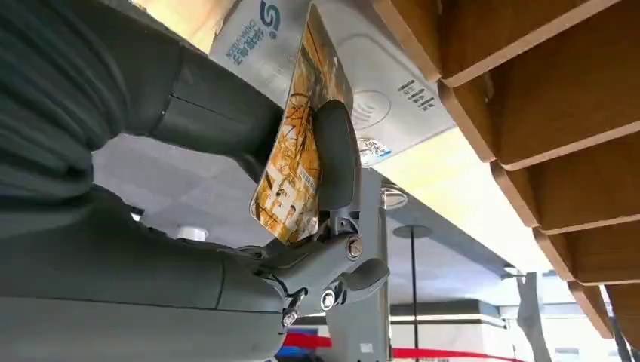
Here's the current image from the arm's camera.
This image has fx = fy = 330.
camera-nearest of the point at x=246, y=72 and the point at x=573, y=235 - The point at x=573, y=235
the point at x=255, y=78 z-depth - 16 cm
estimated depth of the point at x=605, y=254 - 10 cm
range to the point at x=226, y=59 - 15 cm
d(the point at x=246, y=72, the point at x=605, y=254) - 16 cm
